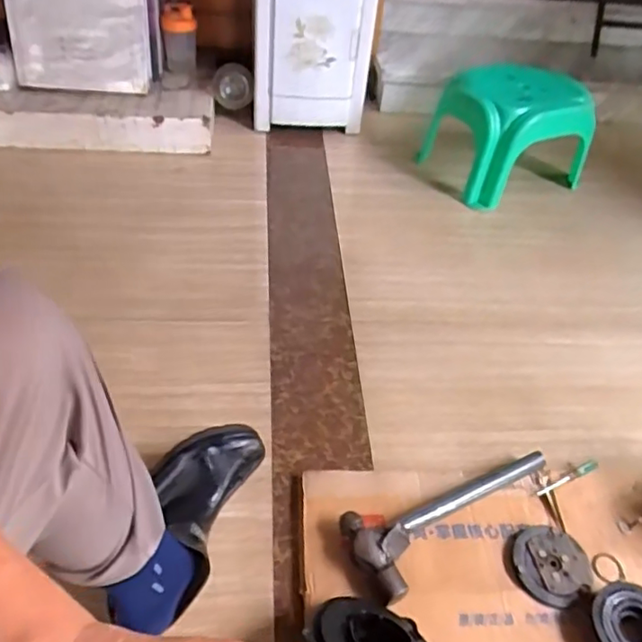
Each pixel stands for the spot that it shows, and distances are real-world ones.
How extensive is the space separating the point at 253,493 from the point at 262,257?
538 millimetres

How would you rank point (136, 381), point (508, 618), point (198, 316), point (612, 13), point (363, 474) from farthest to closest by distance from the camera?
point (612, 13) → point (198, 316) → point (136, 381) → point (363, 474) → point (508, 618)

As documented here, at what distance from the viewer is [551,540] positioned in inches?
31.27

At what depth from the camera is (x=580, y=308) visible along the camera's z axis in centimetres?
120.3

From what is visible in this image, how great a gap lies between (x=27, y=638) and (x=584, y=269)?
1.31 m

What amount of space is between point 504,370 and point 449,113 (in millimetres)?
715

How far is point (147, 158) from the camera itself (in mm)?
1427

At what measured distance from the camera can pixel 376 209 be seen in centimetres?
144.1

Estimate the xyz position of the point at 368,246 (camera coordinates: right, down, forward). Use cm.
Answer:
(10.3, -16.3, 129.3)

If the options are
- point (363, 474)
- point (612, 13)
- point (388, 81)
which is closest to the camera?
point (363, 474)

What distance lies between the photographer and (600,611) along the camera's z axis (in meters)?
0.71

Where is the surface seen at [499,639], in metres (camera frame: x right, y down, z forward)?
(0.215, 0.384, 0.711)

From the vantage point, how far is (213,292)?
112.0cm

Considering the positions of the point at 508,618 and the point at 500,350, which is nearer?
the point at 508,618

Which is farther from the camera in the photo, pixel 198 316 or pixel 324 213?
pixel 324 213

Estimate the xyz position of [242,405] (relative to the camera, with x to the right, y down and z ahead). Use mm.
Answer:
(-125, 133, 934)

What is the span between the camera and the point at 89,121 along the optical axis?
134.2 centimetres

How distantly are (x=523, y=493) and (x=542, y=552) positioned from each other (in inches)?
3.43

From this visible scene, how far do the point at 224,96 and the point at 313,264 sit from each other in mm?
570

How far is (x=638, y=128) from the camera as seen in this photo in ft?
6.08

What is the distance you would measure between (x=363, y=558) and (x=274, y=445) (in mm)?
230

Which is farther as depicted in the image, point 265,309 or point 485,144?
point 485,144

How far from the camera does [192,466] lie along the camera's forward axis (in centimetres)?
76.8
